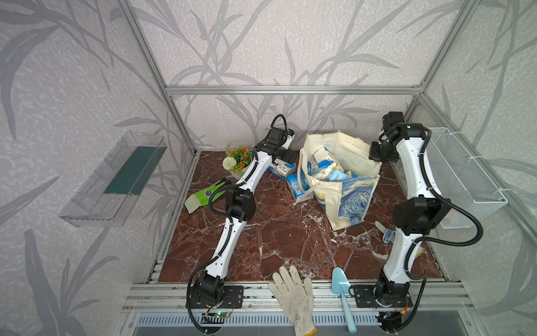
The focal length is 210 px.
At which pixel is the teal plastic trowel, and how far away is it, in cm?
(340, 285), 77.2 cm
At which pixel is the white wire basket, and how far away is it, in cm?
(457, 170), 65.3 cm
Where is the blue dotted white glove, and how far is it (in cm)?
(384, 230), 90.5 cm
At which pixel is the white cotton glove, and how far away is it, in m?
(296, 298), 0.732 m
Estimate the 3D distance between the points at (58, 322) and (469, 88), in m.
1.44
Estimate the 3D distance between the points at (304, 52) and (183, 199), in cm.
89.3
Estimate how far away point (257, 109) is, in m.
1.07
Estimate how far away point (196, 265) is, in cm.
82.8
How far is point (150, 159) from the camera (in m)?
0.70
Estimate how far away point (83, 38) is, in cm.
59.1
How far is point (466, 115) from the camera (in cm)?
76.0
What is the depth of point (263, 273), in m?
0.81
